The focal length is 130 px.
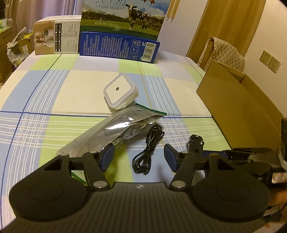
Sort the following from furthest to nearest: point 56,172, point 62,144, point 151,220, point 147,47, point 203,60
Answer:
point 203,60 → point 147,47 → point 62,144 → point 56,172 → point 151,220

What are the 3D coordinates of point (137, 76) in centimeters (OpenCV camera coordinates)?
(-0.6, -11.2, 39.6)

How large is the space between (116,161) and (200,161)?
146 mm

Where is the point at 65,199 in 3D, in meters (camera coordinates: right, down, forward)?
(-0.033, 0.038, 0.043)

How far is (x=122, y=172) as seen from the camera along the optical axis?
0.622ft

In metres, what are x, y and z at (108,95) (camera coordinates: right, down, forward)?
(-0.066, -0.038, 0.273)

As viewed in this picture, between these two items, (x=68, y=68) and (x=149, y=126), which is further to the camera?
(x=68, y=68)

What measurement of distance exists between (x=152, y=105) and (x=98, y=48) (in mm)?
289

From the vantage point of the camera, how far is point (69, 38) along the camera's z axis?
366mm

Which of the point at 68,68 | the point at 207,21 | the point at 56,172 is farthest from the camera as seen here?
the point at 207,21

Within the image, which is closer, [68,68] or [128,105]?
[128,105]

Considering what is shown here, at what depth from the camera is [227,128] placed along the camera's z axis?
0.30 meters

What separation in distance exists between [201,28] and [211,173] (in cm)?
78.4

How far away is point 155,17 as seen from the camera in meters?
0.37

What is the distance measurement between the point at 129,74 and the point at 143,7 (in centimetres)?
23.6

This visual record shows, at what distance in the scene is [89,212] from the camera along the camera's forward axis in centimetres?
4.0

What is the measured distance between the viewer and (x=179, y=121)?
30.5 cm

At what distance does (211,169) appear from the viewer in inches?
2.67

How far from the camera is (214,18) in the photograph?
52.8 cm

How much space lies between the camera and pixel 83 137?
0.573 feet

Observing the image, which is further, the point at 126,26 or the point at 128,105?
the point at 126,26

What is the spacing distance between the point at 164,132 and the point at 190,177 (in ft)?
0.64

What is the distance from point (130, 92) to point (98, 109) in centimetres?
7.7
